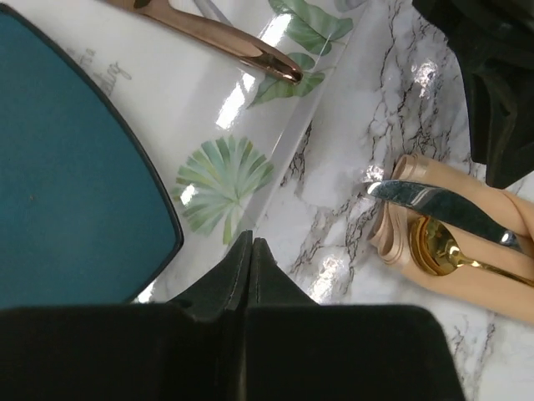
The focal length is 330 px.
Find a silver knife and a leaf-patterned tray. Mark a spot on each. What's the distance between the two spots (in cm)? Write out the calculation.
Silver knife: pixel (436, 202), depth: about 22.8 cm
Leaf-patterned tray: pixel (219, 127), depth: about 21.8 cm
Offset in the image plane: about 15.9 cm
Depth offset = 22.8 - 21.8 = 1.0 cm
Total distance = sqrt(offset in the image plane^2 + depth offset^2) = sqrt(15.9^2 + 1.0^2) = 15.9 cm
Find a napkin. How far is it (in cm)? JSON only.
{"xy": [485, 288], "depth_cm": 23.5}
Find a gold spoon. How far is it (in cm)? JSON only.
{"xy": [436, 252], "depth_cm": 22.3}
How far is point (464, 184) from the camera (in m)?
0.229
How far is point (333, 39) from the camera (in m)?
0.223
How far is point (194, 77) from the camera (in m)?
0.215
